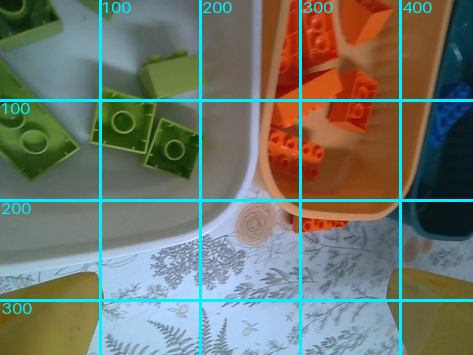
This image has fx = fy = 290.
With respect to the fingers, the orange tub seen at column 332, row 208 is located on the right.
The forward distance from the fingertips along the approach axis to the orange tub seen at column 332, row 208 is 11.6 cm.
